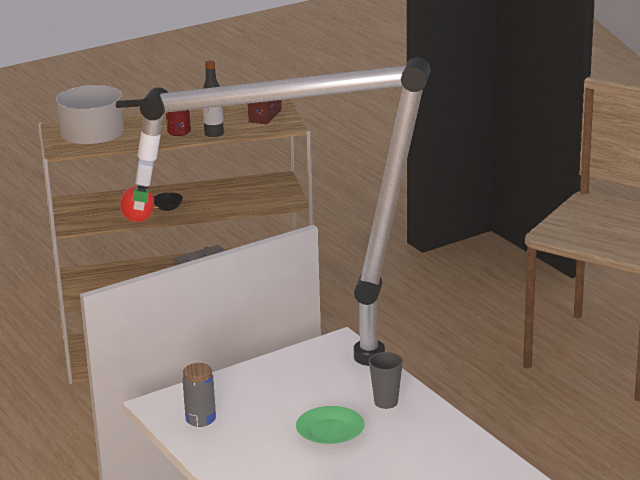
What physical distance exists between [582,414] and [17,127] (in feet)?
10.57

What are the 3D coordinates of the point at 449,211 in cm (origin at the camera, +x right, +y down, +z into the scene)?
(47.4, -10.4, 575.1)

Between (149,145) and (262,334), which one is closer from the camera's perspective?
(149,145)

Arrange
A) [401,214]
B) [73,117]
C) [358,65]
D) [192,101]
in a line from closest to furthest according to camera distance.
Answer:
1. [192,101]
2. [73,117]
3. [401,214]
4. [358,65]

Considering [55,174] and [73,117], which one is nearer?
[73,117]

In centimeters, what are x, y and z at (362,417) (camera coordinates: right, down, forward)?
(9.4, 39.1, 346.9)

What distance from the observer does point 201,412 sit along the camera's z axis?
11.351 feet

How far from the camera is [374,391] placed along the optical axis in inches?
138.65

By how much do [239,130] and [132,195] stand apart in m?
1.24

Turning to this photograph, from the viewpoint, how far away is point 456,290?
5.50 m

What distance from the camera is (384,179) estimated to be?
349.5 centimetres

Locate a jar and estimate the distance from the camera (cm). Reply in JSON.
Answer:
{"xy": [199, 394], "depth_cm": 343.9}

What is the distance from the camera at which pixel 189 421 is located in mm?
3480

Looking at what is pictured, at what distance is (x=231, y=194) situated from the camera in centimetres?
502.2

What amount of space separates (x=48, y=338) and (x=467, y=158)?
1632 millimetres

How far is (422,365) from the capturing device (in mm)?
5051

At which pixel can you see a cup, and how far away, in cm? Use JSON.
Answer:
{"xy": [385, 378], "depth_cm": 348.3}

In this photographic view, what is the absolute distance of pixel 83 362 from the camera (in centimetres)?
510.7

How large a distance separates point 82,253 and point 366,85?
2650 millimetres
